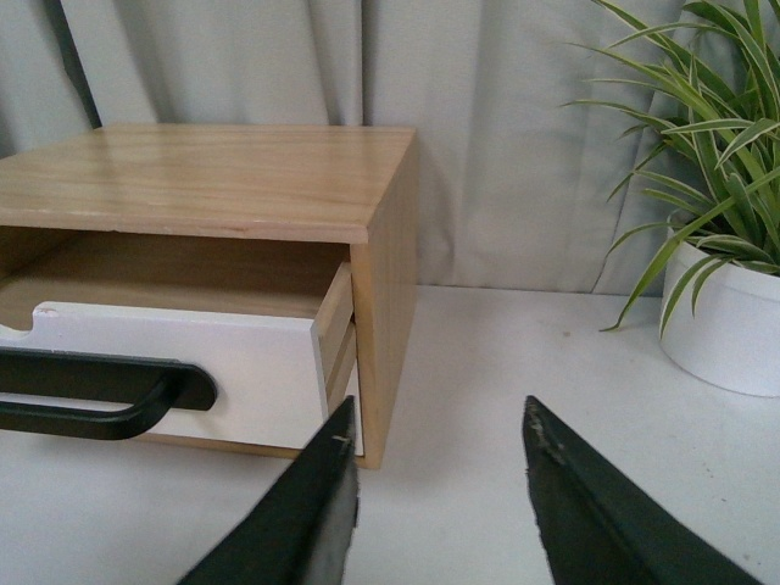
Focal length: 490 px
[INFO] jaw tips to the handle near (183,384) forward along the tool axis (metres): 0.103
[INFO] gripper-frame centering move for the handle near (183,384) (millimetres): left: 107, down: 81
